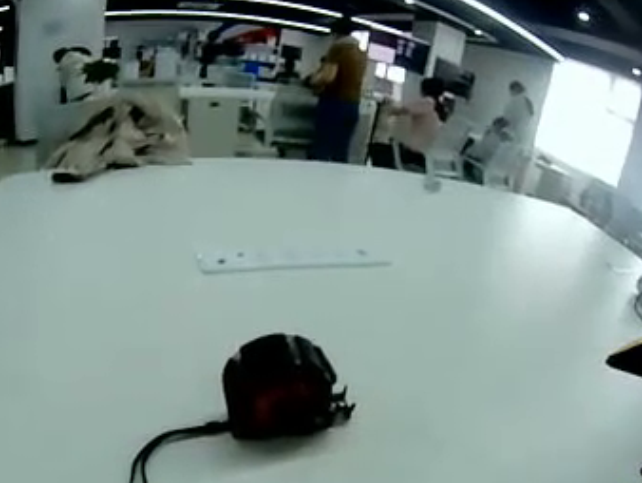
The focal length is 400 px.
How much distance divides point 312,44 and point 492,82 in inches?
126.15

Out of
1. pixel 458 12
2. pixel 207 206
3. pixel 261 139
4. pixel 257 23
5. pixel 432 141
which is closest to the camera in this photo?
pixel 207 206

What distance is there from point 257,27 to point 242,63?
1363mm

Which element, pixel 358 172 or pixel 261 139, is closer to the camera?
pixel 358 172

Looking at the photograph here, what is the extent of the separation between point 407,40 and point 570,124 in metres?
3.188

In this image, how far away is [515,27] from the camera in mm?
4803

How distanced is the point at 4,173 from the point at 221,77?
305.6cm

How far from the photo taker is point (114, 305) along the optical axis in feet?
1.385

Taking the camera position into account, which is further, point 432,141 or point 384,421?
point 432,141

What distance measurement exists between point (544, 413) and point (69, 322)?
1.848 feet

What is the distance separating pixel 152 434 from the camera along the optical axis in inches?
10.99

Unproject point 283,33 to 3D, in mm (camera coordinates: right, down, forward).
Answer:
(-559, -3829, 6600)

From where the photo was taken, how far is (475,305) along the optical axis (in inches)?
23.32

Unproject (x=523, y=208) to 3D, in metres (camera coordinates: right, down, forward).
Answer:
(0.768, -0.163, 1.404)

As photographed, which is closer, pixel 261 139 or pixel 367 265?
pixel 367 265

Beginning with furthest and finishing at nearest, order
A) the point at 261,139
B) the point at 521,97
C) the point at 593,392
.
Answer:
the point at 521,97 > the point at 261,139 > the point at 593,392

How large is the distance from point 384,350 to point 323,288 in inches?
5.27

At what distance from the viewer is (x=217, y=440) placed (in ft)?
0.953

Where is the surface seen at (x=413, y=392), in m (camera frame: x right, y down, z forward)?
(0.098, 0.152, 0.388)

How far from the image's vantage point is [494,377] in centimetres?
43.7

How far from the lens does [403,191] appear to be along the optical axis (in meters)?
1.115

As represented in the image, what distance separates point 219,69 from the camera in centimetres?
515.8

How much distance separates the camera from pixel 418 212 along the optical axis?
95.8 cm
